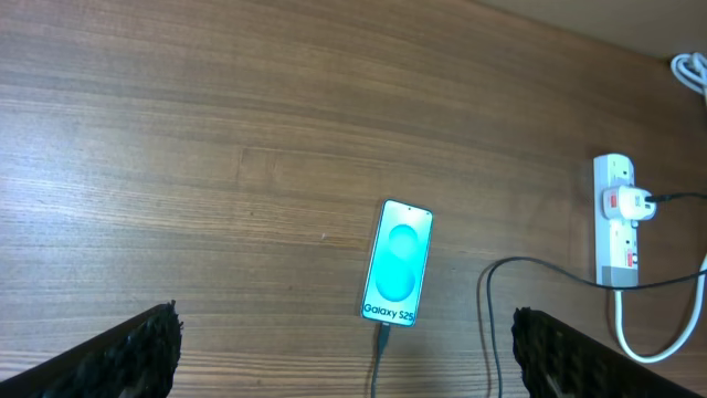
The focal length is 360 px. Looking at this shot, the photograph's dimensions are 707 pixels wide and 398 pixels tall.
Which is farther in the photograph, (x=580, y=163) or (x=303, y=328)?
(x=580, y=163)

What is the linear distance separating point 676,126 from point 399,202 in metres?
0.582

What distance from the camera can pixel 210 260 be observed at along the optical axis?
0.385 m

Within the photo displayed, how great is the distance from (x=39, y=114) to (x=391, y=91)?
39.3cm

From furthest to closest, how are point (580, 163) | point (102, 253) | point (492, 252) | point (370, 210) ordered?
point (580, 163), point (492, 252), point (370, 210), point (102, 253)

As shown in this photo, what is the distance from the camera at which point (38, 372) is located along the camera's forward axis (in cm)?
5.9

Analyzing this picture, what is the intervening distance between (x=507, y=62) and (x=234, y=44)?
1.310 ft

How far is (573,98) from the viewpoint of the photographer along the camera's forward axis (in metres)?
0.579

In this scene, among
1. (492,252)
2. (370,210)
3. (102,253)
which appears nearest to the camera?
(102,253)

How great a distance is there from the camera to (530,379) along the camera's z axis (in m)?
0.092

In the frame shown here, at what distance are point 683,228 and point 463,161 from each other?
444 millimetres

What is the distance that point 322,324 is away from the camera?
410mm

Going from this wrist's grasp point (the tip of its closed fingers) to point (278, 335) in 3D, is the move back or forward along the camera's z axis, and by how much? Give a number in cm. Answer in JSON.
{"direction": "forward", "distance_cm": 29.9}

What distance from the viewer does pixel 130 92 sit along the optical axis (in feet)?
1.267

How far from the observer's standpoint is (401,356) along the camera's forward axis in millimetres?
431

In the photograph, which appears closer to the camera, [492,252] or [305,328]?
[305,328]

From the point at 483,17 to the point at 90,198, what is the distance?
576 millimetres

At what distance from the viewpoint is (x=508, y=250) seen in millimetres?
499

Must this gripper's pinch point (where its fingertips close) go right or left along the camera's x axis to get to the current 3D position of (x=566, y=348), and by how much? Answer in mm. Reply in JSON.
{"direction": "right", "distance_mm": 47}

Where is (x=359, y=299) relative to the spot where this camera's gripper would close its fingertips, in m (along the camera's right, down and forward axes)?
(0.007, 0.084, 0.331)

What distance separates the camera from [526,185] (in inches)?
20.64

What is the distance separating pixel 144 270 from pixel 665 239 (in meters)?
0.774

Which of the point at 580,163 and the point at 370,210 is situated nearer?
the point at 370,210

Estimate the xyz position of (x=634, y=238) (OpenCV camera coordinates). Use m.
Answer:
(0.432, 0.059, 0.546)

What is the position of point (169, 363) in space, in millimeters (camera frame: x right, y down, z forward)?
(-47, 42, 91)

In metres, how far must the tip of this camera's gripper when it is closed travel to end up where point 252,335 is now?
0.331

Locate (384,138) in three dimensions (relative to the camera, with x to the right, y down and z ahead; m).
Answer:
(0.039, -0.080, 0.467)
